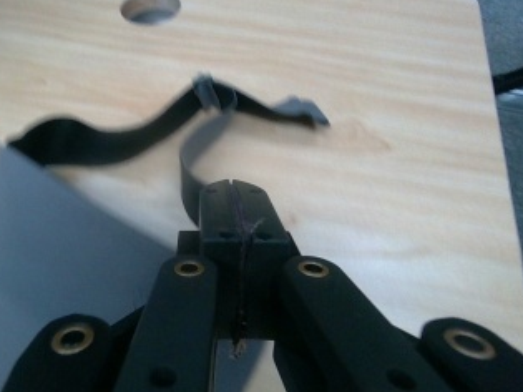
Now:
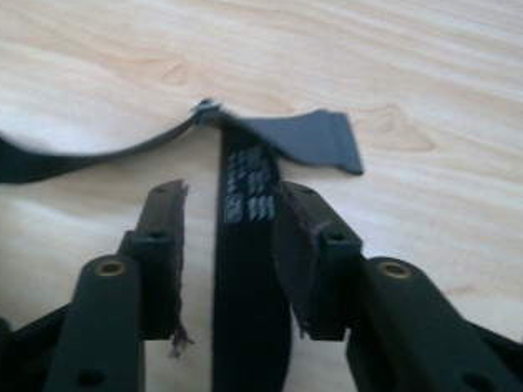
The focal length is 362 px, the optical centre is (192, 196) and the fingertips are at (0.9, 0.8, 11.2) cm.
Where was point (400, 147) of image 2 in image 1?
[363, 149]
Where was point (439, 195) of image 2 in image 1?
[397, 183]
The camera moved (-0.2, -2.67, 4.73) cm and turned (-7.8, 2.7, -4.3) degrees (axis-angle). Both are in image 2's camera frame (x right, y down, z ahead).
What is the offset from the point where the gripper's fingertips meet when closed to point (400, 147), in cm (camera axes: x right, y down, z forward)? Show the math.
In image 1: (363, 149)
Lens distortion: small
Corrected for the turn = (363, 149) rotated by (7.8, -2.7, 4.3) degrees = (351, 112)
Shift in x = 351 − 400 = -49 px
Pixels from centre = 351 − 192 = 159 px
Depth = (focal length × move right − pixels from centre × move ahead) ÷ shift = (362 × (-0.2) − 159 × 4.73) ÷ (-49) = (-72.4 − 752.07) ÷ (-49) = -824.47 ÷ (-49) = 16.8 cm
Right of the camera = (x − centre x) × depth ÷ focal length = (400 − 192) × 16.8 ÷ 362 = 9.7 cm
Down from the camera = (y − centre y) × depth ÷ focal length = (147 − 196) × 16.8 ÷ 362 = -2.3 cm
Offset = (right, down, depth) − fingertips = (9.7, -2.3, 16.8) − (0.9, 0.8, 11.2) = (8.8, -3.1, 5.6) cm
Between the fingers? no
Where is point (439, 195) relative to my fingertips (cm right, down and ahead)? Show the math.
In image 1: (397, 183)
Lens distortion: small
Corrected for the turn = (397, 183) rotated by (7.8, -2.7, 4.3) degrees = (379, 149)
Shift in x = 379 − 439 = -60 px
Pixels from centre = 379 − 192 = 187 px
Depth = (focal length × move right − pixels from centre × move ahead) ÷ shift = (362 × (-0.2) − 187 × 4.73) ÷ (-60) = (-72.4 − 884.51) ÷ (-60) = -956.91 ÷ (-60) = 15.9 cm
Right of the camera = (x − centre x) × depth ÷ focal length = (439 − 192) × 15.9 ÷ 362 = 10.8 cm
Down from the camera = (y − centre y) × depth ÷ focal length = (195 − 196) × 15.9 ÷ 362 = 0.0 cm
Offset = (right, down, depth) − fingertips = (10.8, 0.0, 15.9) − (0.9, 0.8, 11.2) = (9.9, -0.8, 4.7) cm
Between the fingers? no
